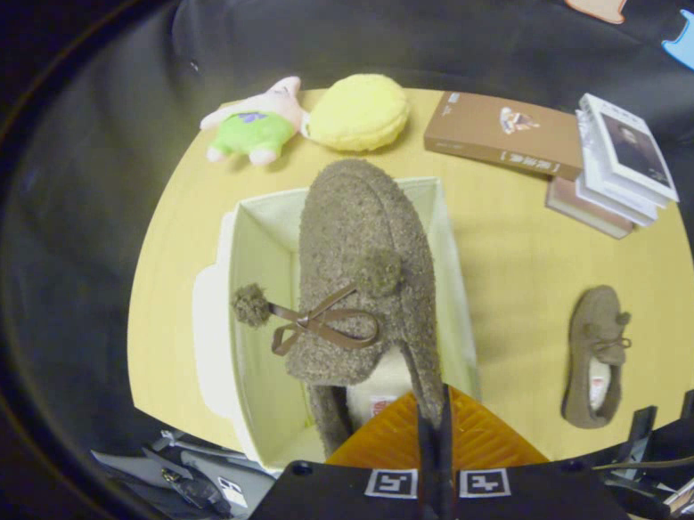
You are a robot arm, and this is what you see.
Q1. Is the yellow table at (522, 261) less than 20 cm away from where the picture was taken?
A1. No.

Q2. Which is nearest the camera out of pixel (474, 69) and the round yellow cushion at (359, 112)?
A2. Pretty sure it's the round yellow cushion at (359, 112).

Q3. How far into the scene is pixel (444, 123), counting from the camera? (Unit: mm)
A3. 426 mm or so.

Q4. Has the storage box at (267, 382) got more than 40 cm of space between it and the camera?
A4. No.

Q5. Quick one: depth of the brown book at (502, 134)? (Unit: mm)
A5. 387 mm or so.

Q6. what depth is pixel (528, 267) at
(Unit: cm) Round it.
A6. I'd estimate 36 cm.

